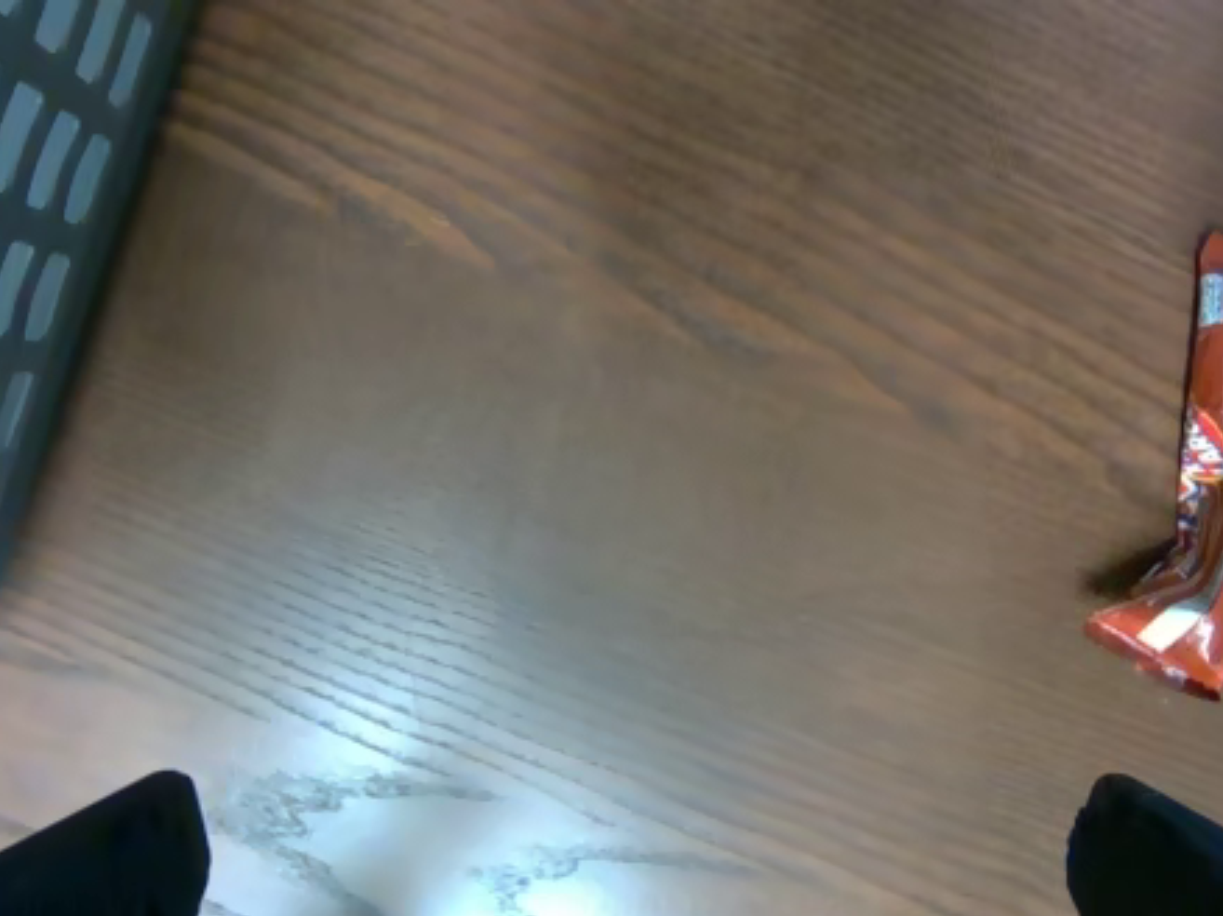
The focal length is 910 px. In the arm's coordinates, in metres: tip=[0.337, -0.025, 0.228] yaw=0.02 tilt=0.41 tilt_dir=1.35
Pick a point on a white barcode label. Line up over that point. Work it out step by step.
White barcode label: at (1216, 283)
Spot straight below the gripper: (564, 557)
Gap right in the image ≈ 0.244 m
Gap up in the image ≈ 0.104 m
Image right, in the arm's axes = (cos(yaw), sin(yaw)) = (cos(0.02), sin(0.02)) = (1.000, 0.020)
Image up, in the arm's axes = (-sin(yaw), cos(yaw)) = (-0.020, 1.000)
Move = gap right × image right + gap up × image up = 0.244 × (1.000, 0.020) + 0.104 × (-0.020, 1.000) = (0.242, 0.109) m
Target = tip + move = (0.337, -0.025) + (0.242, 0.109) = (0.579, 0.084) m
Length of the move = √(0.242² + 0.109²) = 0.265 m
Lined up already (within 0.02 m)? 0.265 ≥ 0.02, so no
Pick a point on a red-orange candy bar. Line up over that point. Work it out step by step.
Red-orange candy bar: at (1182, 618)
Spot straight below the gripper: (564, 557)
Gap right in the image ≈ 0.217 m
Gap up in the image ≈ -0.018 m
Image right, in the arm's axes = (cos(yaw), sin(yaw)) = (cos(0.02), sin(0.02)) = (1.000, 0.020)
Image up, in the arm's axes = (-sin(yaw), cos(yaw)) = (-0.020, 1.000)
Move = gap right × image right + gap up × image up = 0.217 × (1.000, 0.020) + (-0.018) × (-0.020, 1.000) = (0.217, -0.014) m
Target = tip + move = (0.337, -0.025) + (0.217, -0.014) = (0.554, -0.039) m
Length of the move = √(0.217² + (-0.014)²) = 0.217 m
Lined up already (within 0.02 m)? 0.217 ≥ 0.02, so no
